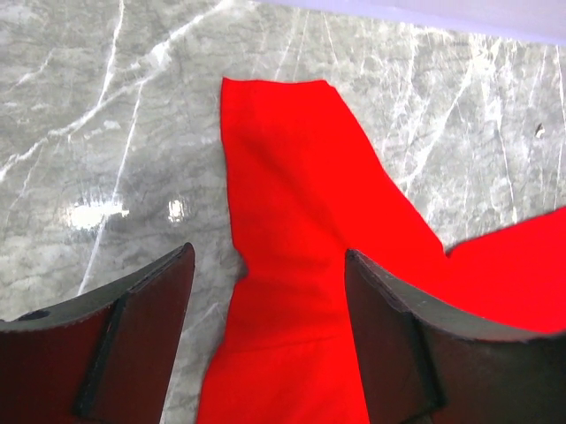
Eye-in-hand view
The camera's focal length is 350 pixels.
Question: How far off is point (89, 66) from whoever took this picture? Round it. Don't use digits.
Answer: eight inches

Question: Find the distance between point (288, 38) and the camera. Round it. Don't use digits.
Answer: ten inches

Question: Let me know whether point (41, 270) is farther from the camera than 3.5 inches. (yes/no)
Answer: yes

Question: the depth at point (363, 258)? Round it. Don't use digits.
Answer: five inches

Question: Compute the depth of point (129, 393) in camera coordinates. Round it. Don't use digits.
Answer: four inches

